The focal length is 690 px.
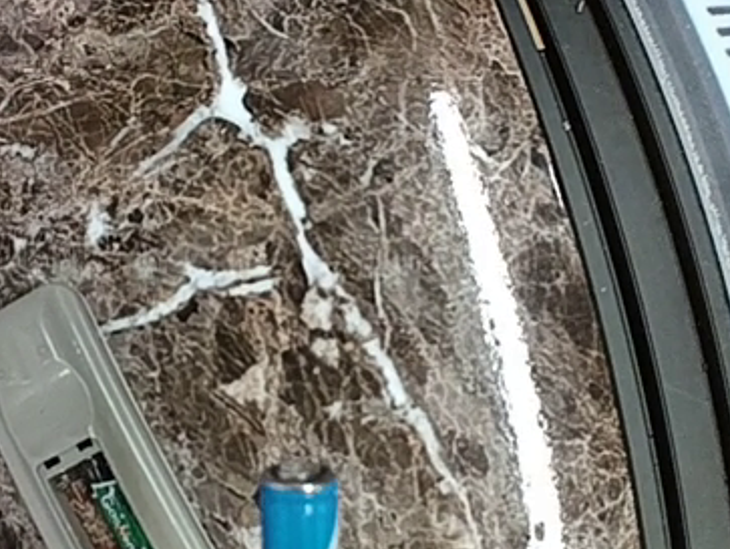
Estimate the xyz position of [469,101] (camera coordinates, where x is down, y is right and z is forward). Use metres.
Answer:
(-0.065, 0.040, 0.253)

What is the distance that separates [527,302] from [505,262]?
16 mm

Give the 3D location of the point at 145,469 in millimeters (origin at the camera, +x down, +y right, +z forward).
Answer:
(60, -67, 199)

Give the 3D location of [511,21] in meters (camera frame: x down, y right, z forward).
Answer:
(-0.102, 0.061, 0.263)

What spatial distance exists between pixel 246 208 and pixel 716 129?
0.630ft

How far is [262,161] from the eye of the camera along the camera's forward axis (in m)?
0.243

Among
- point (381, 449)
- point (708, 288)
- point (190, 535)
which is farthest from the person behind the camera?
point (708, 288)

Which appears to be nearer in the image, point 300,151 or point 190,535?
point 190,535

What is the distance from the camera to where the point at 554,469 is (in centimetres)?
22.8

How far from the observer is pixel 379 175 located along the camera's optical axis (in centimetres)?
24.5

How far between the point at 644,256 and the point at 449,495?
11.3 centimetres

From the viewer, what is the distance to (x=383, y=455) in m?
0.225

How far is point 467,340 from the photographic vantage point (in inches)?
9.25

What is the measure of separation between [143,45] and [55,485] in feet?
0.547

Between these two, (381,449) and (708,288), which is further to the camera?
(708,288)

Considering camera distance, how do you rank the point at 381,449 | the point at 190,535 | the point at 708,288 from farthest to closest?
the point at 708,288 → the point at 381,449 → the point at 190,535

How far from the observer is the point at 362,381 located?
230 millimetres

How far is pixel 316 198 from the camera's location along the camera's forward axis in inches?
9.51

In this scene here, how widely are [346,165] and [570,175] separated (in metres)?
0.084

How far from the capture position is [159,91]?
246mm

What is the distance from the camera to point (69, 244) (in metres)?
0.232

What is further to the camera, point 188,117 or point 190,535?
point 188,117

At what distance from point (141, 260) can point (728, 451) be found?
0.752ft
